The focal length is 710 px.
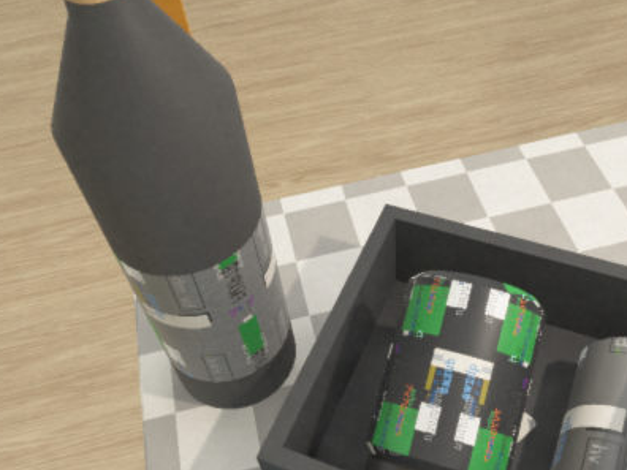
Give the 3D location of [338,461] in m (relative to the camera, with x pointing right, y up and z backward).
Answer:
(0.016, -0.147, -0.457)

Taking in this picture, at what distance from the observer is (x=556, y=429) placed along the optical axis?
0.455 m

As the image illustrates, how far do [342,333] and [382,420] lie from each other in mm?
76

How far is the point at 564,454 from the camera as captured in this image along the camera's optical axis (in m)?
0.397

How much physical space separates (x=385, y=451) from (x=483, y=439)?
0.052m

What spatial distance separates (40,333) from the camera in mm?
1481

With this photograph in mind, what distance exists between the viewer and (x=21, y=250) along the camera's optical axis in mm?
1635

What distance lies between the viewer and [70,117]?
0.317 metres

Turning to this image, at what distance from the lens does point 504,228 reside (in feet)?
1.871

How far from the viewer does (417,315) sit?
0.389 meters

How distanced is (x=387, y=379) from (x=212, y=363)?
0.378 feet

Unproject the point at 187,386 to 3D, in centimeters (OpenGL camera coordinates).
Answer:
(-8.7, -10.5, -49.1)

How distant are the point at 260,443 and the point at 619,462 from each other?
0.224 m

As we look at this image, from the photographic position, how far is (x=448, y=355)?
370mm

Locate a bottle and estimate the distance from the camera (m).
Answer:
(168, 176), 0.322 m

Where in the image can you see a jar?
(455,391)
